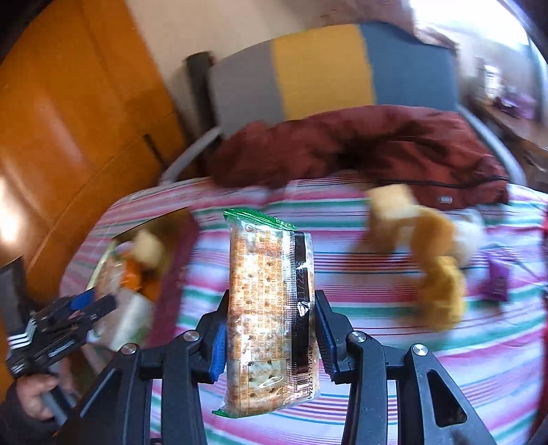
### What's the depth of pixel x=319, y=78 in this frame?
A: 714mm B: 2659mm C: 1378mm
A

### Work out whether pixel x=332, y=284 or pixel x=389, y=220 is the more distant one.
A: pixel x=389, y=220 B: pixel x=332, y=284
B

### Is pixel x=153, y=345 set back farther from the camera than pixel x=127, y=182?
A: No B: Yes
A

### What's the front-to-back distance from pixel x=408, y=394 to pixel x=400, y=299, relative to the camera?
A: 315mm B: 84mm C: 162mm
C

